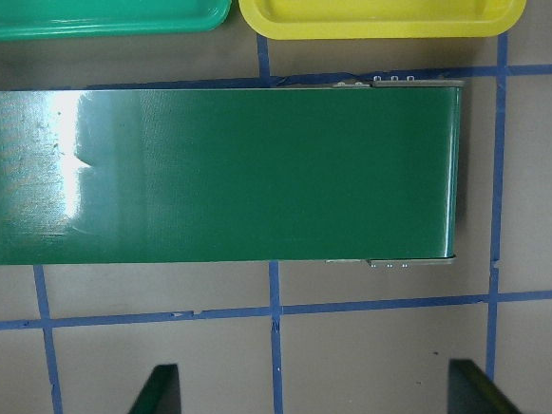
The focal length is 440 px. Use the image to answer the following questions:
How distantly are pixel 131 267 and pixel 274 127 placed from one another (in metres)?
0.218

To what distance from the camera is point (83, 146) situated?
1.239 ft

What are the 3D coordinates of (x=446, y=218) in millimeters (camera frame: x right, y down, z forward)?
(151, 11, 391)

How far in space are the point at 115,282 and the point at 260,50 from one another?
11.08 inches

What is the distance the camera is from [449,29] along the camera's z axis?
0.404 meters

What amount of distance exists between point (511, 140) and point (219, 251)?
31.6 cm

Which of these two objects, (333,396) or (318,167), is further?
(333,396)

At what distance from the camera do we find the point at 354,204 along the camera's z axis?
1.272 feet

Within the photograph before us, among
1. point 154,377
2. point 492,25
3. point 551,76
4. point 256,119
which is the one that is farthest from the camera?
point 551,76

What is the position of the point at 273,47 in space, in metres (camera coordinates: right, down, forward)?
(-0.003, -0.155, 0.432)

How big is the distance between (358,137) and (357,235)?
3.37 inches

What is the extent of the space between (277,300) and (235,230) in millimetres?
124

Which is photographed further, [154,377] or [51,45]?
[51,45]

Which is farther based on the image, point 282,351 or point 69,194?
point 282,351

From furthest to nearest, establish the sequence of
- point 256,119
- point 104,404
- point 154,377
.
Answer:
1. point 104,404
2. point 256,119
3. point 154,377

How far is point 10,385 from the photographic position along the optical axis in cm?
48.6

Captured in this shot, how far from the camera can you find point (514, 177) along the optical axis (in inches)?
18.04

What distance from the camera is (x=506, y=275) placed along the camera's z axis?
0.476m

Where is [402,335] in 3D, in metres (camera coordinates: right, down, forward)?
(0.139, 0.142, 0.485)

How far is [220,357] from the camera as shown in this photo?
485 millimetres

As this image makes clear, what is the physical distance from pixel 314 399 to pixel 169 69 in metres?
0.385

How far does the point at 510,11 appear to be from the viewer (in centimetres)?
40.1

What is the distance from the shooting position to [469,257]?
0.472m
